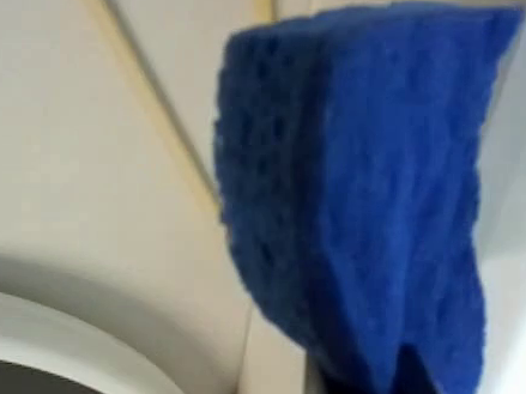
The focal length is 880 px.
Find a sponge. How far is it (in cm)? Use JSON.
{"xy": [374, 176], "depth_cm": 14.2}
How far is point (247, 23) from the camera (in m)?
0.315
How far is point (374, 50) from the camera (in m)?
0.134
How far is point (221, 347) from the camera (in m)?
0.423
